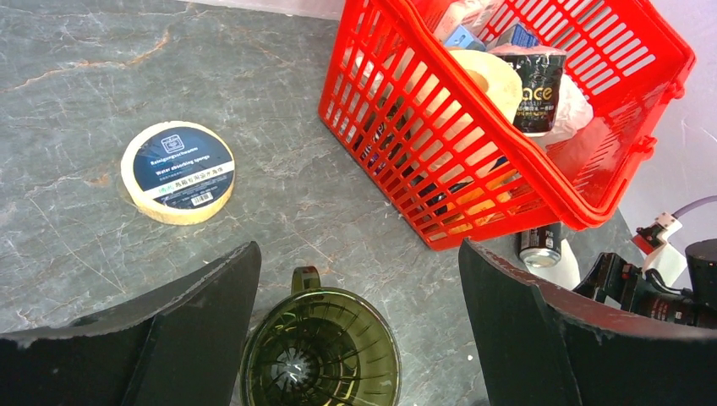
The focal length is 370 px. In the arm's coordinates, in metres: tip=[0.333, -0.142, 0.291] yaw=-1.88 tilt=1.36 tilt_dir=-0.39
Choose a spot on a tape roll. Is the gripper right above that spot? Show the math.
Tape roll: pixel (177, 171)
Spot straight below the gripper: (299, 303)
Gap right in the picture ≈ -0.111 m
Gap up in the picture ≈ 0.146 m
Picture right, in the arm's axes = (cos(yaw), sin(yaw)) = (cos(-1.88), sin(-1.88)) = (-0.304, -0.953)
Picture up, in the arm's axes = (-sin(yaw), cos(yaw)) = (0.953, -0.304)
Move = gap right * picture right + gap up * picture up = -0.111 * (-0.304, -0.953) + 0.146 * (0.953, -0.304) = (0.173, 0.061) m
New position = tip + move = (0.333, -0.142) + (0.173, 0.061) = (0.506, -0.081) m
Distance to move = sqrt(0.173^2 + 0.061^2) = 0.183 m
Lined up (within 0.02 m)? 0.183 >= 0.02, so no
